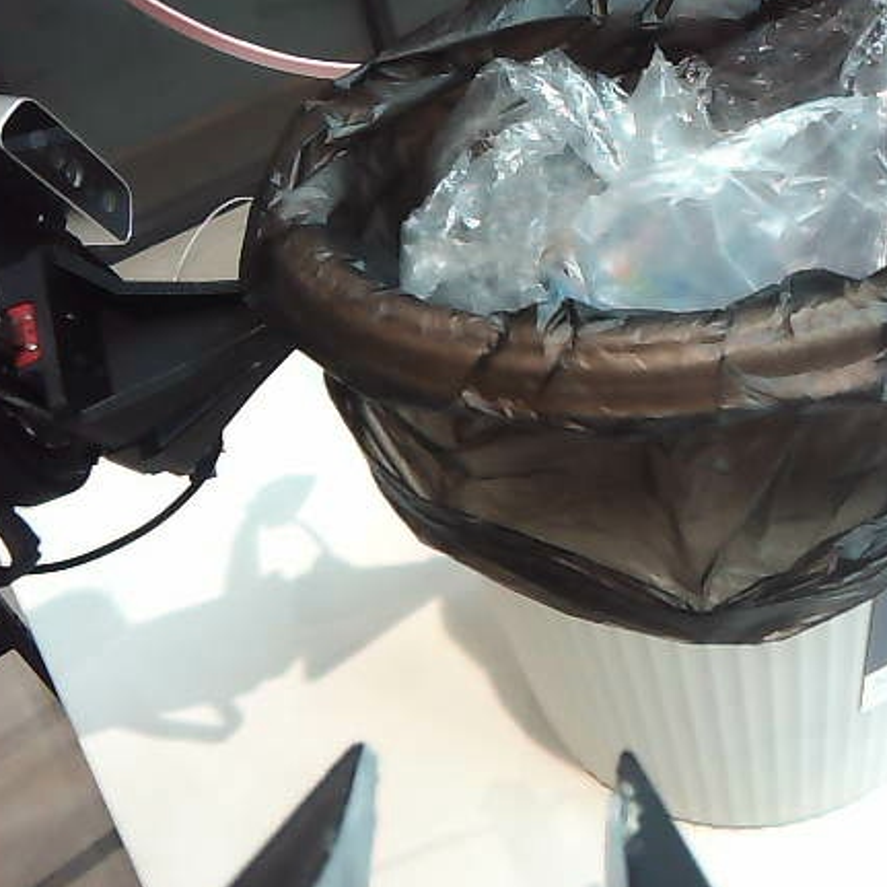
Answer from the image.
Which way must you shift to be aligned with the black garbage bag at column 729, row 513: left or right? Hmm, right.
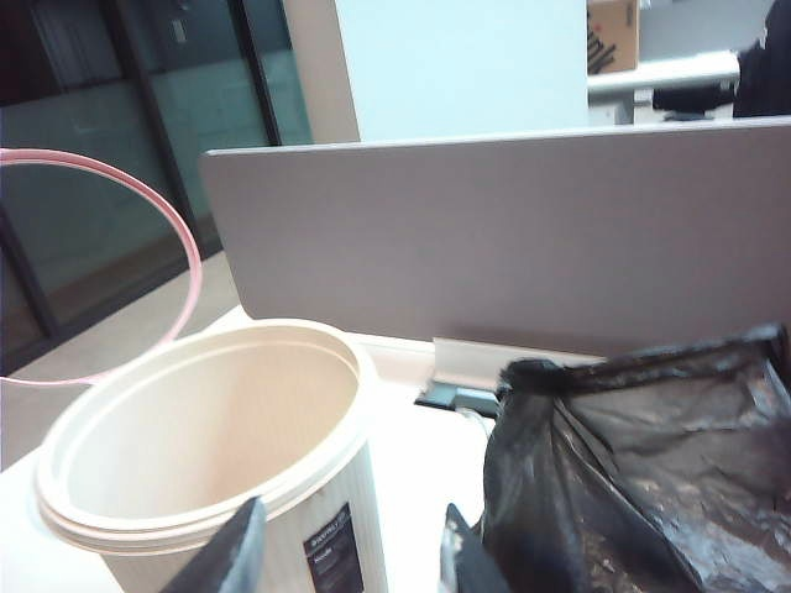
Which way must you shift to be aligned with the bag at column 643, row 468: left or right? Hmm, right.
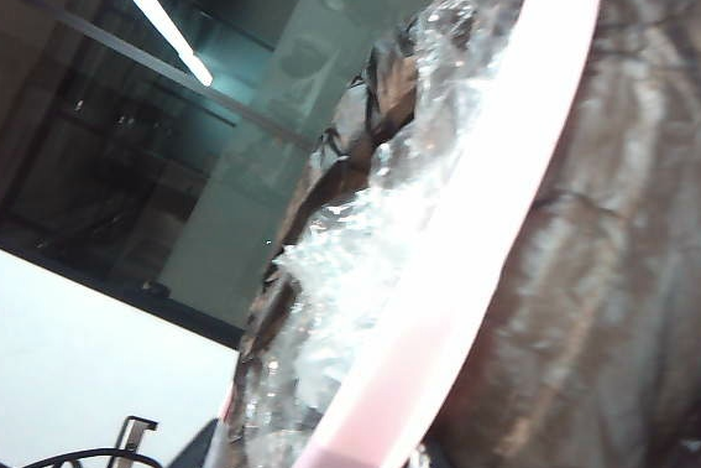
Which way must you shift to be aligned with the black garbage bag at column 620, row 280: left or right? Hmm, right.
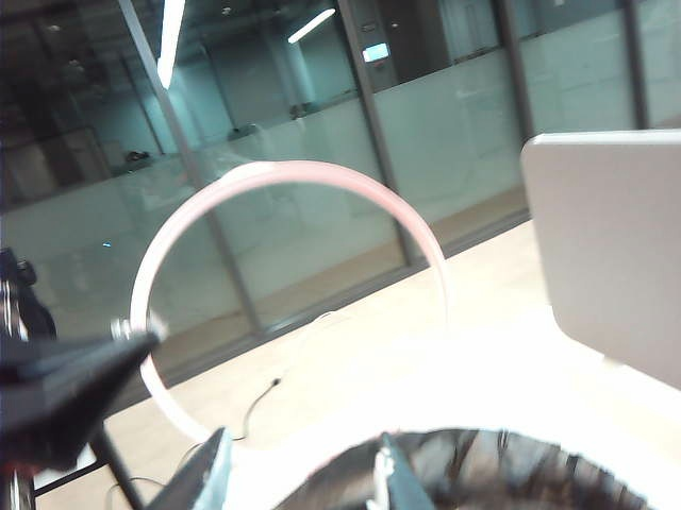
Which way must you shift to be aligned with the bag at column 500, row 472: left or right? Hmm, right.
